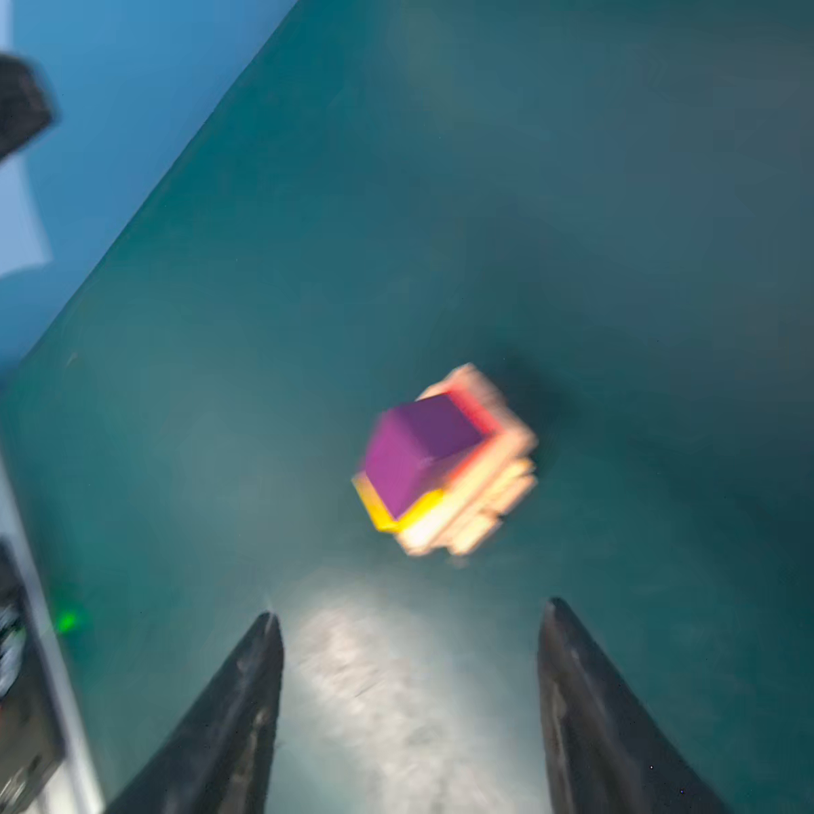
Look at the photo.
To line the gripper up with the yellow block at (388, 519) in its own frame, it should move 0.1 centimetres right and 6.2 centimetres down.
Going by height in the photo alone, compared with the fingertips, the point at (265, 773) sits lower.
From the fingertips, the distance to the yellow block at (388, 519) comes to 11.4 centimetres.
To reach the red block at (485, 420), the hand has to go right.
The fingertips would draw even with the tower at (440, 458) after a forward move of 9.2 centimetres.
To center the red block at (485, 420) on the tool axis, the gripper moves 4.6 centimetres right and 2.7 centimetres down.
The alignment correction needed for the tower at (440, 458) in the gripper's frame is 2.3 centimetres right and 2.7 centimetres down.
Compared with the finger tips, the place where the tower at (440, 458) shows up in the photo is higher.
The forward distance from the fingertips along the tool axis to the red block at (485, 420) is 11.9 centimetres.
